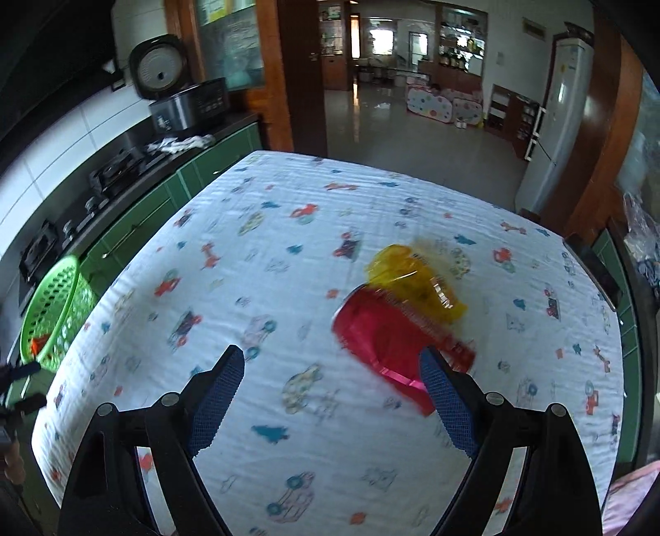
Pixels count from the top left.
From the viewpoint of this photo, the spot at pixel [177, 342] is 23.7 cm away.
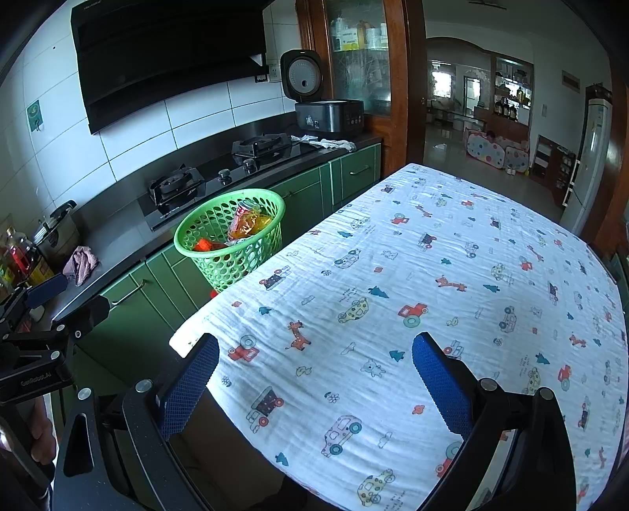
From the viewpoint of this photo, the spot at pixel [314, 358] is 27.7 cm away.
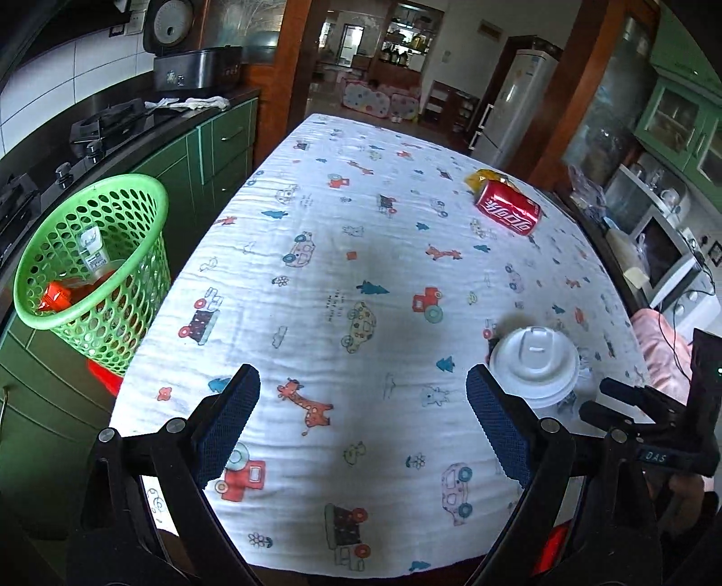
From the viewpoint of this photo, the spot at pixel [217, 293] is 22.6 cm away.
